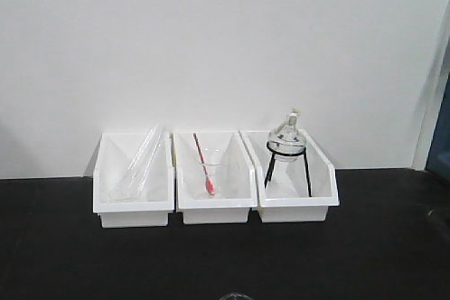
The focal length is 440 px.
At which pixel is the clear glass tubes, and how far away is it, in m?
(137, 160), 1.027 m
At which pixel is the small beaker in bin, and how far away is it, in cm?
(210, 174), 101.2 cm
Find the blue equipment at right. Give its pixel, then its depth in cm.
(447, 162), 105.0 cm
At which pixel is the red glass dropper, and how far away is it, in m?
(209, 183), 0.988 m
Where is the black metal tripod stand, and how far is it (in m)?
(269, 172), 1.056 m
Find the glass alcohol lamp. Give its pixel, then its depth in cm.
(287, 135), 91.6 cm
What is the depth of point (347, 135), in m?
1.073
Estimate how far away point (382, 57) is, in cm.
100.1
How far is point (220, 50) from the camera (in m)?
0.969
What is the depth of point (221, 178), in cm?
101.5
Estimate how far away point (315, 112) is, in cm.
104.4
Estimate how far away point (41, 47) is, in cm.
94.2
